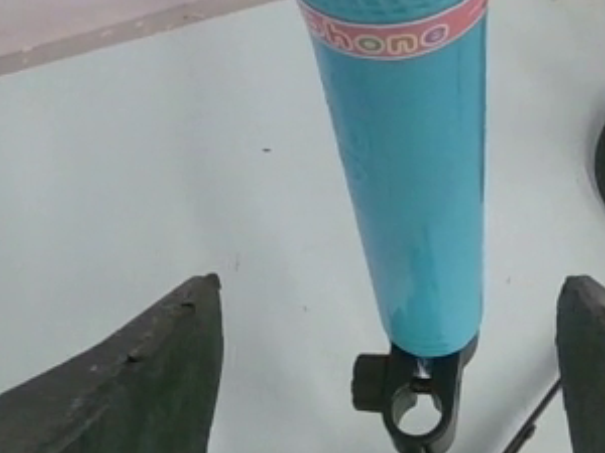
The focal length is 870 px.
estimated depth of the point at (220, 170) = 21 inches
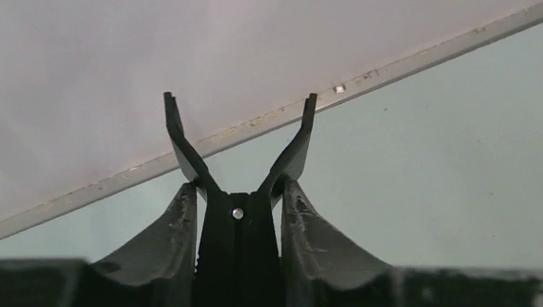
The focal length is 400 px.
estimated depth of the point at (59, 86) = 13 inches
